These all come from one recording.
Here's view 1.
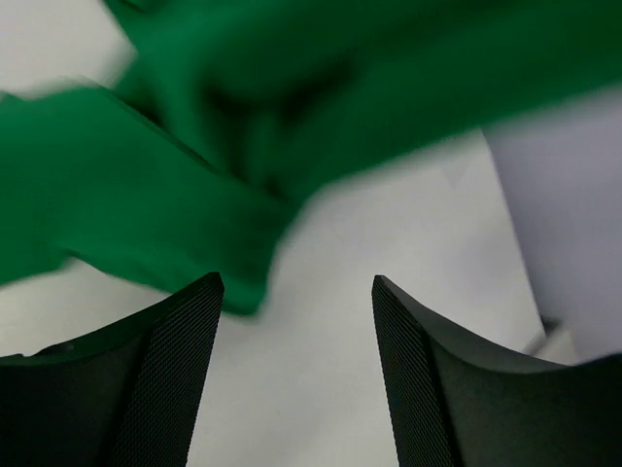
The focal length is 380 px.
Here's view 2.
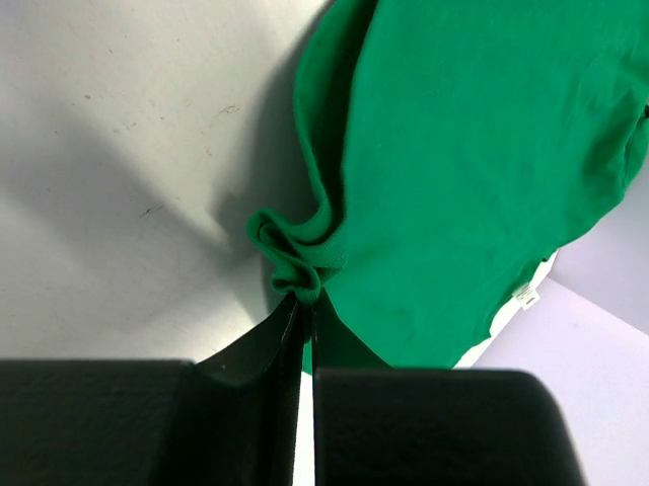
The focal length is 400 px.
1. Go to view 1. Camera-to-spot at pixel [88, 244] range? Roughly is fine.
Approximately 10 inches.
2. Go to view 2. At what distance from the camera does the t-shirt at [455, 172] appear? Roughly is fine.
Approximately 10 inches.
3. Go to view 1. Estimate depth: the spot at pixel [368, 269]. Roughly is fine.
Approximately 15 inches.
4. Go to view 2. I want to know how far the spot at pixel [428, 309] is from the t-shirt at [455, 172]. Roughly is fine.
Approximately 6 inches.
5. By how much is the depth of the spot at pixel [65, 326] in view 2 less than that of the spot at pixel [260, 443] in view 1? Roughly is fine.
7 inches.
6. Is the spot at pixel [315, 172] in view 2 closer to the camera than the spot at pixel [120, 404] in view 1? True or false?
False.
